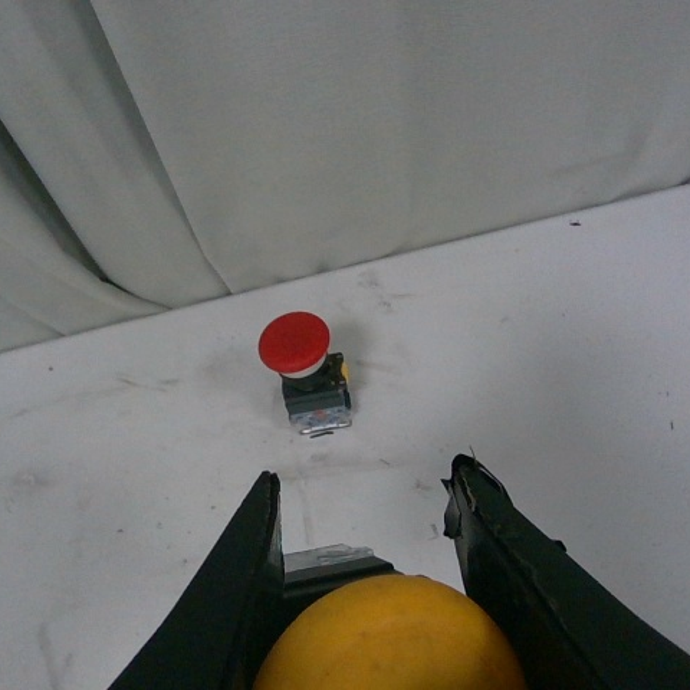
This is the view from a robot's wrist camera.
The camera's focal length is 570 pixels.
the red-capped button camera range: 298 mm
the red-capped button est. width: 38 mm
